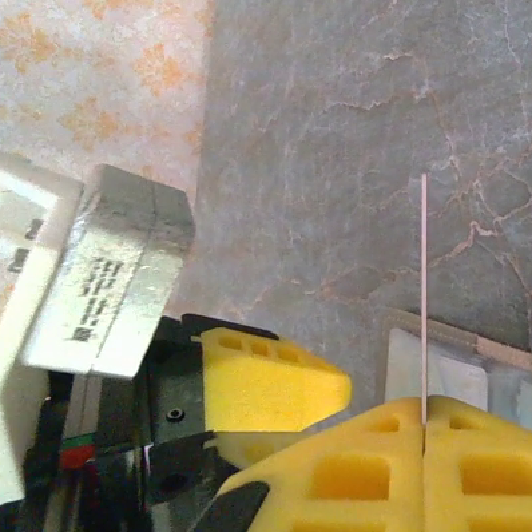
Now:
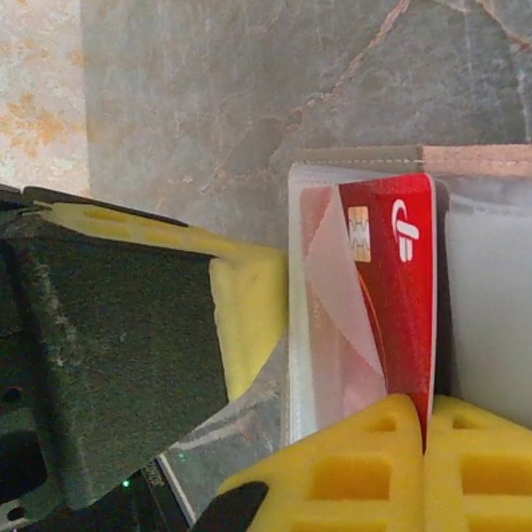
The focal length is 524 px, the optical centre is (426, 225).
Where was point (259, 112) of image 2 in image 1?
[364, 261]
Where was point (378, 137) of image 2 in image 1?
[447, 311]
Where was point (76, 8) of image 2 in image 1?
[194, 100]
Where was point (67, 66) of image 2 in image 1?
[181, 145]
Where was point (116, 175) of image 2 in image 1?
[223, 252]
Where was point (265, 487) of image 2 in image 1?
on the gripper
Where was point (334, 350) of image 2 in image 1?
hidden
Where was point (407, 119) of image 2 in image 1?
[465, 308]
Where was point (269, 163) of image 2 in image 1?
[367, 297]
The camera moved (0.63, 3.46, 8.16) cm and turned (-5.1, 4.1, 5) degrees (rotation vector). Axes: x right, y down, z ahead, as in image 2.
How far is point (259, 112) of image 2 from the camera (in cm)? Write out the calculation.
In image 1: (364, 261)
Lens distortion: small
Corrected for the turn = (364, 261) rotated by (5.1, -4.1, -5) degrees = (327, 221)
Disparity in y = 221 - 112 = 109 px
Pixels from centre = 221 - 225 = -4 px
Depth = (focal length · move down - pixels from centre · move ahead) / disparity = (524 · 3.46 - (-4) · 8.16) / 109 = (1813.04 - (-32.64)) / 109 = 1845.68 / 109 = 16.9 cm
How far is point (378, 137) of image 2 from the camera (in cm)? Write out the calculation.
In image 1: (447, 311)
Lens distortion: small
Corrected for the turn = (447, 311) rotated by (5.1, -4.1, -5) degrees = (415, 263)
Disparity in y = 263 - 137 = 126 px
Pixels from centre = 263 - 225 = 38 px
Depth = (focal length · move down - pixels from centre · move ahead) / disparity = (524 · 3.46 - 38 · 8.16) / 126 = (1813.04 - 310.08) / 126 = 1502.96 / 126 = 11.9 cm
